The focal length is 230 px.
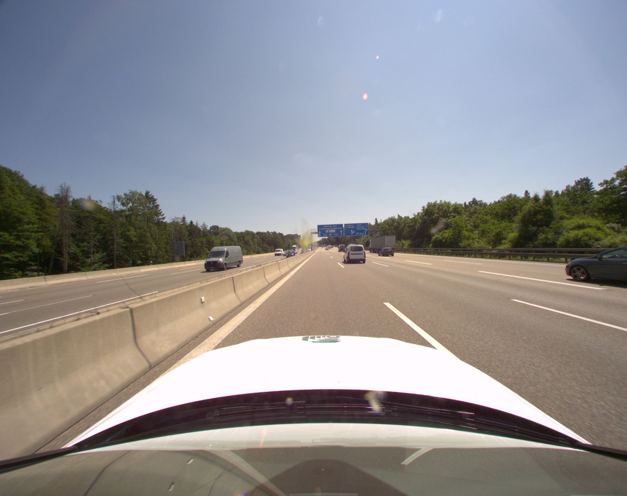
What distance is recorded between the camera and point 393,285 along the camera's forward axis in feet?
30.1

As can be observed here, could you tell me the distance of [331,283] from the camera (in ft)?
32.3

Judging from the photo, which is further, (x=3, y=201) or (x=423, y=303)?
(x=3, y=201)

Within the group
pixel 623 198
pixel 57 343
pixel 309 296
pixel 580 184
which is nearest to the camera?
pixel 57 343

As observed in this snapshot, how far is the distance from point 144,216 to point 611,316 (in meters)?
75.5

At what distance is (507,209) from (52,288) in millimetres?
82811

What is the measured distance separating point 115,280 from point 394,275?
2447cm

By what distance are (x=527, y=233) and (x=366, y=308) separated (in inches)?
1256

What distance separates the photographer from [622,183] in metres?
47.4

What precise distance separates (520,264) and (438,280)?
11.8m

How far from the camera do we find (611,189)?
52020mm

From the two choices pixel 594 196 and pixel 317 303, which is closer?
pixel 317 303

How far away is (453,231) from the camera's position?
41.4 meters

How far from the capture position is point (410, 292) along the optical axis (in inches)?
300

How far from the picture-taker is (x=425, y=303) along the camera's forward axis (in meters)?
6.22

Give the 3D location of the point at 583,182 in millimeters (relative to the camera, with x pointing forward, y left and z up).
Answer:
(70838, -80123, 19255)

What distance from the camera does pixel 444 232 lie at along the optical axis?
4650 cm

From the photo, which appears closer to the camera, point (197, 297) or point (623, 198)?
point (197, 297)

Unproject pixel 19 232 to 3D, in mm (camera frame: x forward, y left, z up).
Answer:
(37421, 47605, 2277)

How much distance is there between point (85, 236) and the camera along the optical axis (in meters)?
47.9

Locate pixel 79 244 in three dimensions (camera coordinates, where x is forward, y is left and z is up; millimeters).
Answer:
(46133, 46875, 346)

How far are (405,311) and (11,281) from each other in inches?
1150

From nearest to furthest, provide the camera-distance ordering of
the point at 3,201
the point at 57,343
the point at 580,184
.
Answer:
the point at 57,343, the point at 3,201, the point at 580,184
